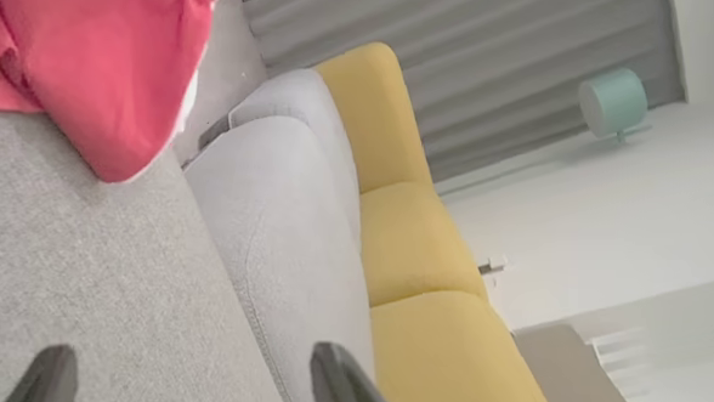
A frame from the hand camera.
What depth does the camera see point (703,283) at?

approximately 2.06 m

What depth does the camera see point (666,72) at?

approximately 3.90 m

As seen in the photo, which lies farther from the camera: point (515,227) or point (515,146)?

point (515,146)

